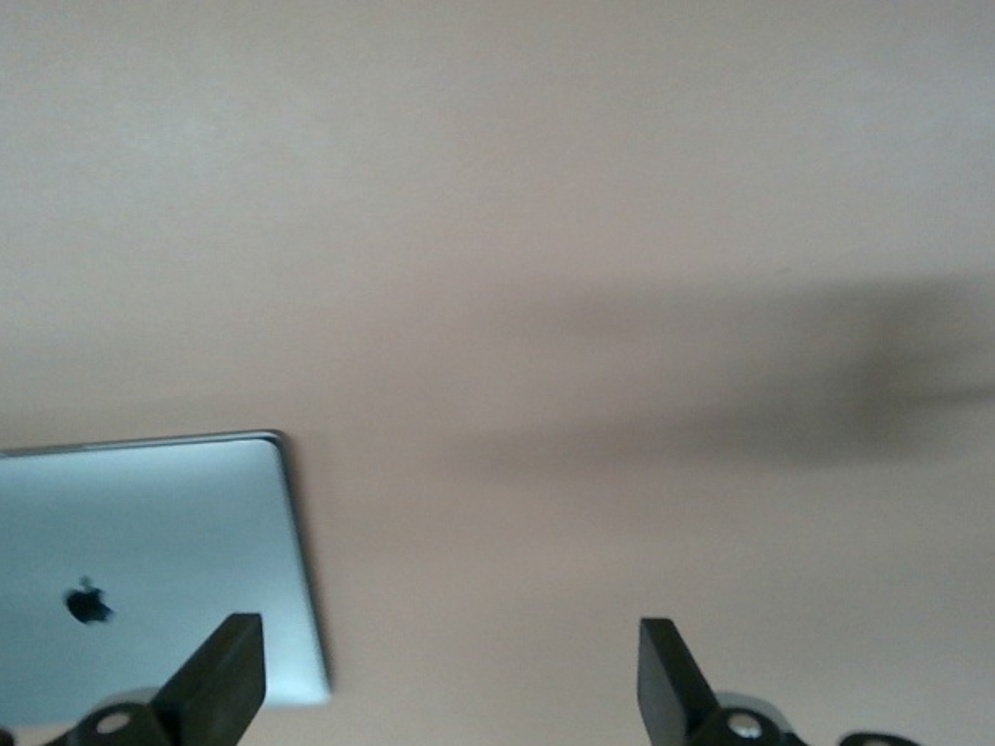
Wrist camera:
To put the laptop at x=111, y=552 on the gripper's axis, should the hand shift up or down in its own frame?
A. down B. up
A. down
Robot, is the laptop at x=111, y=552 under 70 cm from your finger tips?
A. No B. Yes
B. Yes
